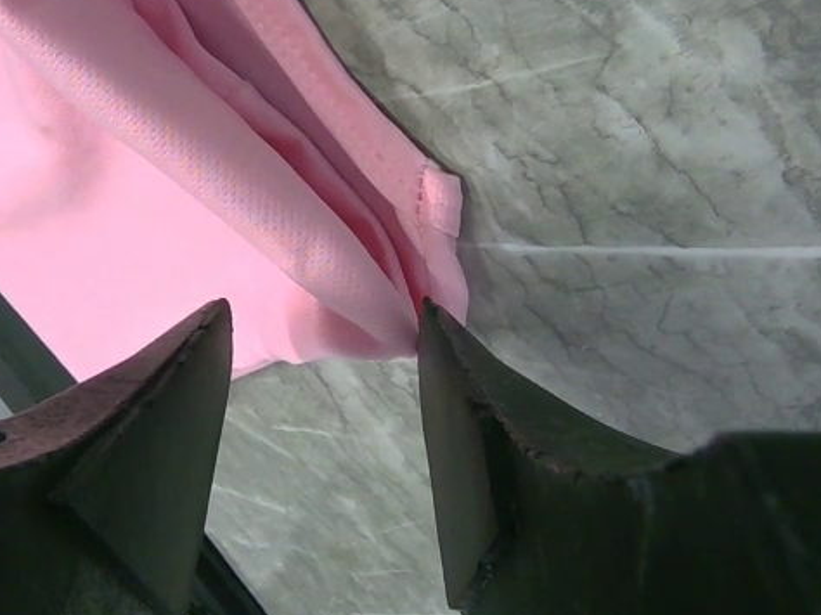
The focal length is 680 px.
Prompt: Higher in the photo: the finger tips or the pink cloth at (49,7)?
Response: In the photo, the pink cloth at (49,7) appears higher than the finger tips.

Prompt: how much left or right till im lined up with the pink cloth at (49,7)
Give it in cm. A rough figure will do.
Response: From here, 5 centimetres left.

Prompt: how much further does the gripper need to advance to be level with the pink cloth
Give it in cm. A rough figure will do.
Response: Close to 4 centimetres.

